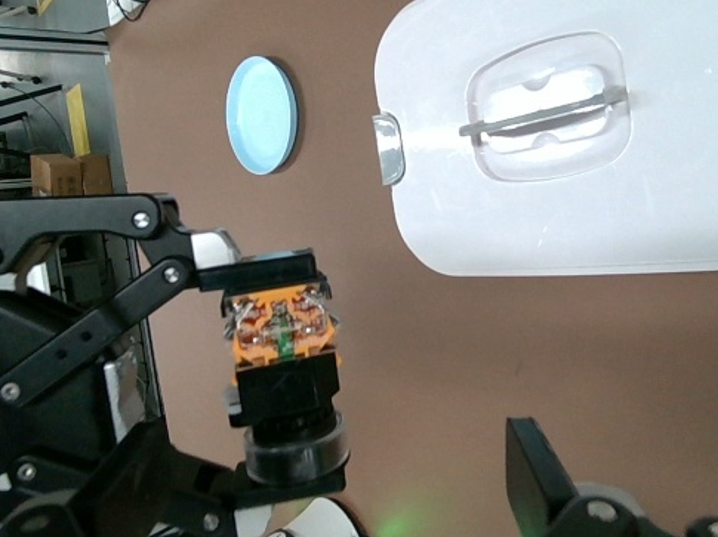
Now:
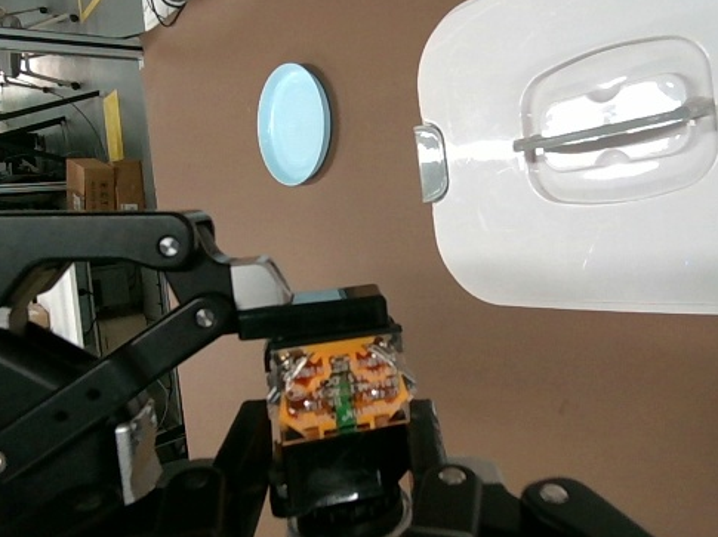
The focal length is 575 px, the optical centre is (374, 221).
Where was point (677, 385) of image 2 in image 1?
[616, 343]
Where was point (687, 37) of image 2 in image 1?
[603, 33]
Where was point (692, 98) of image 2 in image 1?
[608, 86]
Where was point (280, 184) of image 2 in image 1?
[250, 173]
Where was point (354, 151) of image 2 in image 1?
[320, 140]
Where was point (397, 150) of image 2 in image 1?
[358, 138]
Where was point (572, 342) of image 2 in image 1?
[524, 309]
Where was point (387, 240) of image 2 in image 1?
[354, 223]
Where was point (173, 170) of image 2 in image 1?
[144, 163]
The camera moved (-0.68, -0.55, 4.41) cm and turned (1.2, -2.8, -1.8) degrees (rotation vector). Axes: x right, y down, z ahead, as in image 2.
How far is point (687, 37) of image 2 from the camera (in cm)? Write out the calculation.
In image 1: (603, 33)
Lens distortion: small
Without the rotation = (603, 33) rotated by (-1.2, 2.8, 1.8) degrees = (640, 50)
Disparity in x = 640 - 687 = -47 px
Pixels from centre = 640 - 374 = 266 px
Depth = (focal length * move right - pixels from centre * move ahead) / disparity = (575 * (-0.68) - 266 * 4.41) / (-47) = (-391 - 1173.06) / (-47) = -1564.06 / (-47) = 33.3 cm
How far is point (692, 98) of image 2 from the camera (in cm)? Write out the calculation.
In image 1: (608, 86)
Lens distortion: small
Without the rotation = (608, 86) rotated by (-1.2, 2.8, 1.8) degrees = (644, 104)
Disparity in x = 644 - 692 = -48 px
Pixels from centre = 644 - 374 = 270 px
Depth = (focal length * move right - pixels from centre * move ahead) / disparity = (575 * (-0.68) - 270 * 4.41) / (-48) = (-391 - 1190.7) / (-48) = -1581.7 / (-48) = 33.0 cm
